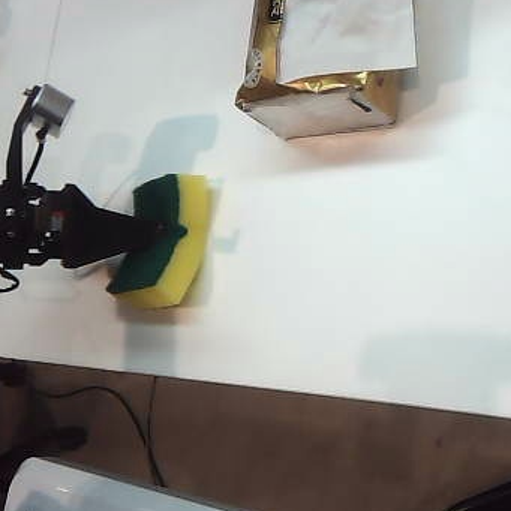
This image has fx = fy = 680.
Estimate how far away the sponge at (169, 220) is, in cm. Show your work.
Real span ≈ 10.8 cm
Edges: (146, 308), (183, 173)
Span in the image = √((183 − 146)² + (308 − 173)²) = 140 px
Distance from the camera = focal length × real span ÷ span in the image = 680 × 10.8 ÷ 140 = 52.5 cm
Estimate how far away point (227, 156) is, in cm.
53.1
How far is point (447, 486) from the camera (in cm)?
118.0
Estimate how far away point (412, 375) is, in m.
0.399
